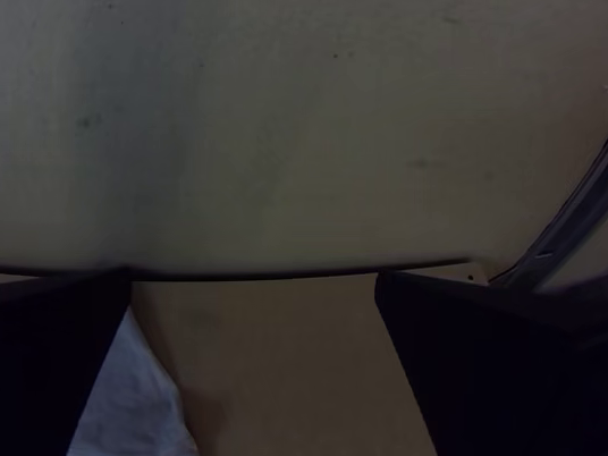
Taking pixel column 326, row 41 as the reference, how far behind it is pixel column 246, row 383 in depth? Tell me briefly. Just about 112 millimetres.
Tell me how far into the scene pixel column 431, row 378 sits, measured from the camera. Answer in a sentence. I'd say 83 millimetres.
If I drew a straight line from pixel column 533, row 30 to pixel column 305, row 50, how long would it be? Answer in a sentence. My estimate is 168 millimetres.
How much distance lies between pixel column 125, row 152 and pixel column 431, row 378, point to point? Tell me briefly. Looks like 253 millimetres.
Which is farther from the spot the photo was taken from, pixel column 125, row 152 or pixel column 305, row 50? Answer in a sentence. Pixel column 125, row 152 is further away.
